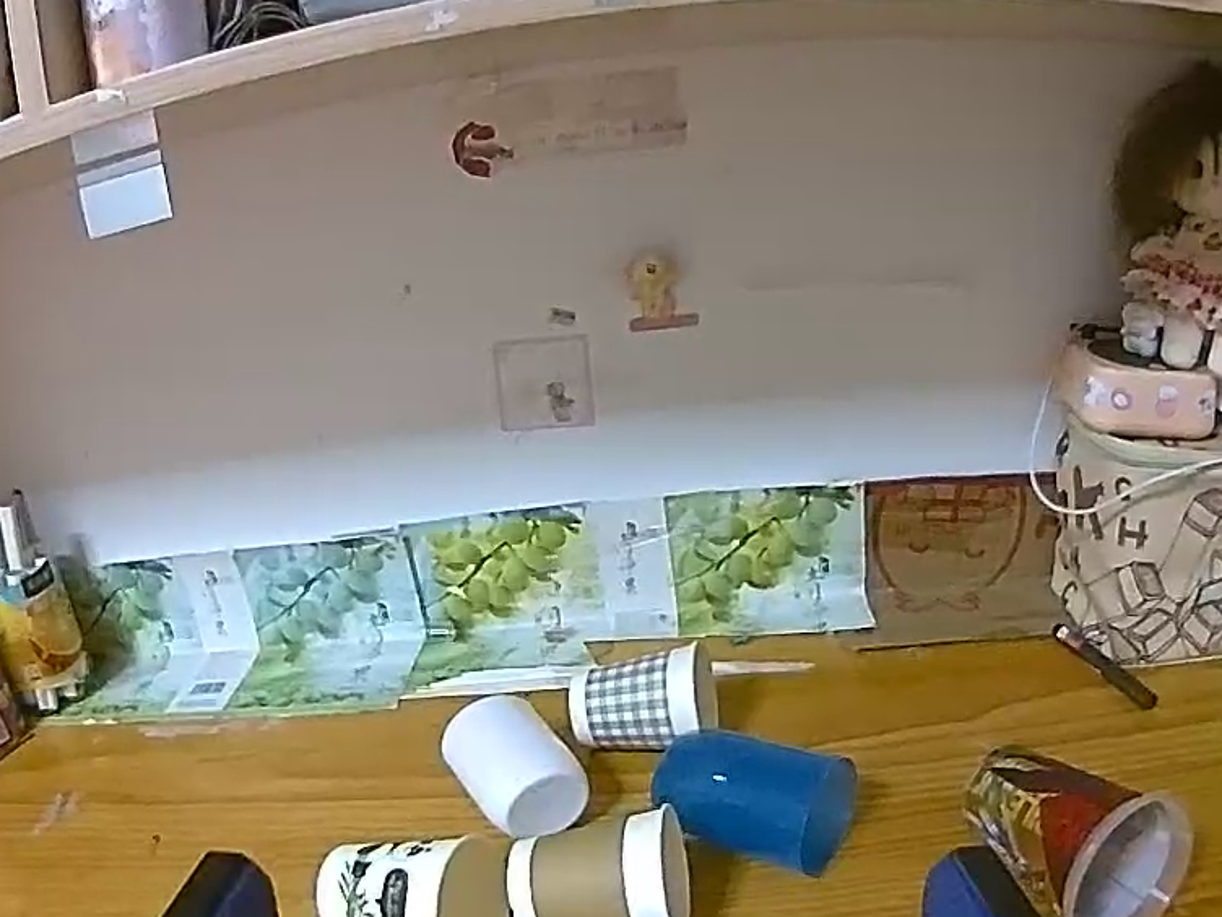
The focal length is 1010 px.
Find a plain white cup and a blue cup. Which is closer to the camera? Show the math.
Plain white cup: at (512, 764), depth ≈ 57.4 cm
Blue cup: at (756, 797), depth ≈ 52.0 cm
Compare the depths: 52.0 < 57.4
Closer to the camera: blue cup
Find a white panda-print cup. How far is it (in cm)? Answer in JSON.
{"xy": [411, 898], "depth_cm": 46.7}
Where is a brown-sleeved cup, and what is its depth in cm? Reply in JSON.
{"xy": [598, 878], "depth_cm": 47.5}
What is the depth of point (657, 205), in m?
0.67
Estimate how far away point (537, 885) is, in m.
0.48
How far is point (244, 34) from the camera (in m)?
0.41
